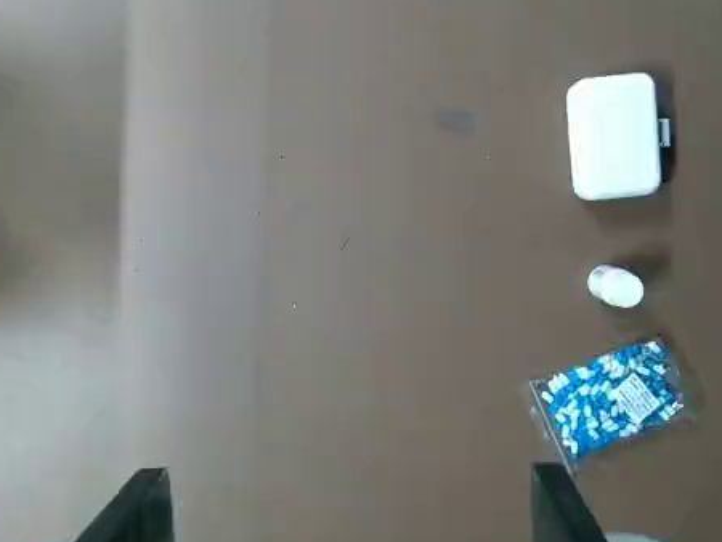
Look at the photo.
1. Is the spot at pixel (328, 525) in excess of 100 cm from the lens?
Nope.
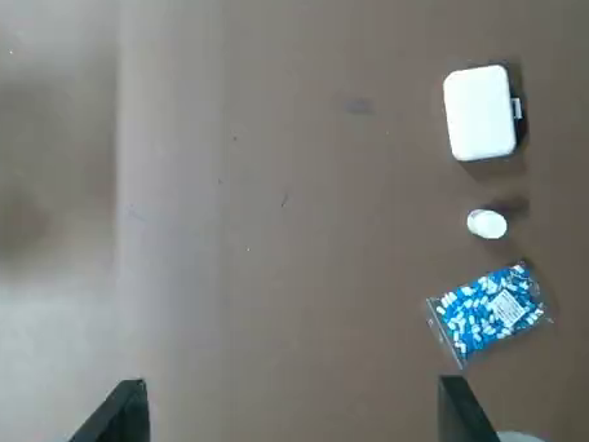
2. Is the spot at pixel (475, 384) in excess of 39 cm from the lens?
Yep.
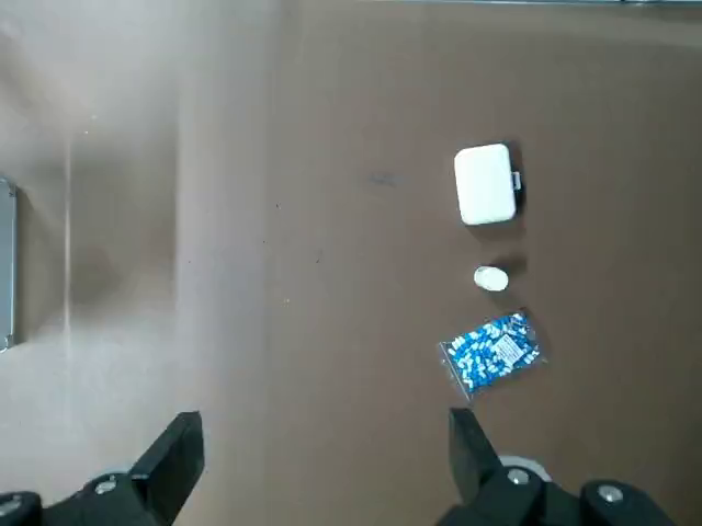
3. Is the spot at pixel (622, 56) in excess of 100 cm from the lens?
Nope.
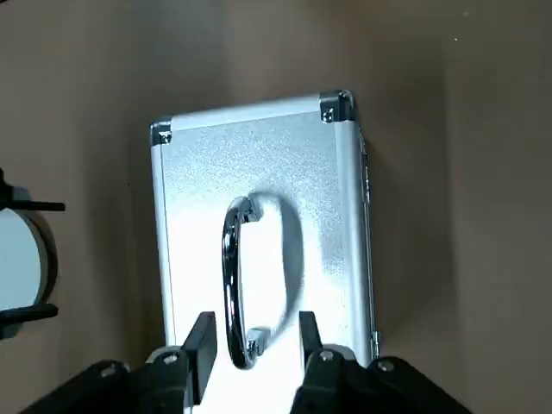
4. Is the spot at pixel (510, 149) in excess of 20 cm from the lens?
Yep.
